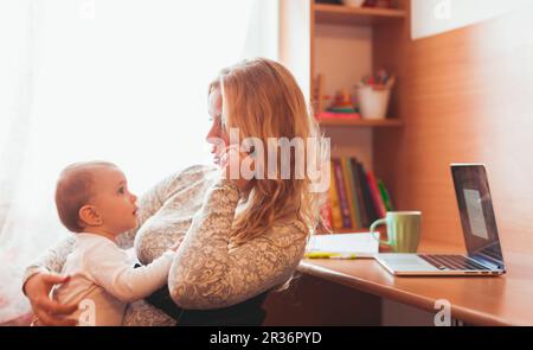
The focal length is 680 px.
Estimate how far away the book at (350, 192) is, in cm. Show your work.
Endpoints: (344, 156), (356, 229)
Actual span ≈ 27.3 cm
Apparent span = sqrt((356 - 344)^2 + (229 - 156)^2) = 74 px
Distance from the camera = focal length * actual span / apparent span = 680 * 27.3 / 74 = 250.9 cm
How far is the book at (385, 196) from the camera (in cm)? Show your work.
Endpoints: (379, 179), (391, 210)
Actual span ≈ 12.7 cm
Apparent span = sqrt((391 - 379)^2 + (210 - 179)^2) = 33 px
Distance from the camera = focal length * actual span / apparent span = 680 * 12.7 / 33 = 261.7 cm
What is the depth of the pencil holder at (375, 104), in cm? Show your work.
Endpoints: (370, 86), (370, 119)
Actual span ≈ 12.4 cm
Apparent span = 119 - 86 = 33 px
Distance from the camera = focal length * actual span / apparent span = 680 * 12.4 / 33 = 255.5 cm
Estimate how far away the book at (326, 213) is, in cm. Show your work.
Endpoints: (327, 200), (327, 231)
Actual span ≈ 11.2 cm
Apparent span = 231 - 200 = 31 px
Distance from the camera = focal length * actual span / apparent span = 680 * 11.2 / 31 = 245.7 cm
